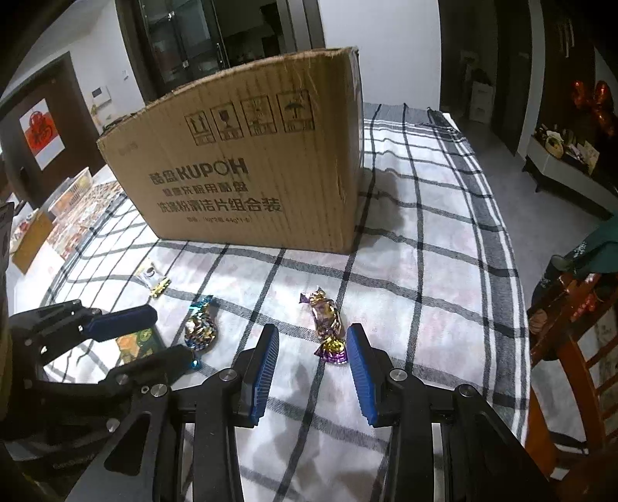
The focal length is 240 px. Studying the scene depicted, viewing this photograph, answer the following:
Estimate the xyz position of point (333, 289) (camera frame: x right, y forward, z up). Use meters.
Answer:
(0.015, 0.179, -0.018)

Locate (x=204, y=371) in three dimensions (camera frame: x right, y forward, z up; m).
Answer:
(-0.079, 0.150, -0.078)

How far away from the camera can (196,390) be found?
0.229 ft

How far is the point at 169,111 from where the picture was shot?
108mm

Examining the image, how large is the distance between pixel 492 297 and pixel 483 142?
8.875ft

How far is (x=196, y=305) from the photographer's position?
17.0 cm

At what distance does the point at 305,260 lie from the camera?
0.199 m

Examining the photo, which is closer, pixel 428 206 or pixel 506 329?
pixel 506 329

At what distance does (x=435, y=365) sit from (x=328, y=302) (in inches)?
3.28

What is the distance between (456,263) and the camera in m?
0.174

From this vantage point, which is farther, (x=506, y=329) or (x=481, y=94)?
(x=481, y=94)

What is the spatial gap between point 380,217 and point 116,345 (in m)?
0.297

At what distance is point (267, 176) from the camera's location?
0.144 meters

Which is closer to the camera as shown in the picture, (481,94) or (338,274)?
(338,274)

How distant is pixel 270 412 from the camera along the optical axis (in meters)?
0.129

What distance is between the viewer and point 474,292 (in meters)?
0.155

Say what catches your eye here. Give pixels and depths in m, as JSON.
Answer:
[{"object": "purple candy", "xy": [326, 320], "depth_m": 0.145}, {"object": "tabletop", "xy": [443, 270], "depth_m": 0.172}]

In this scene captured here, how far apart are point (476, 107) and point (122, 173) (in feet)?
11.726
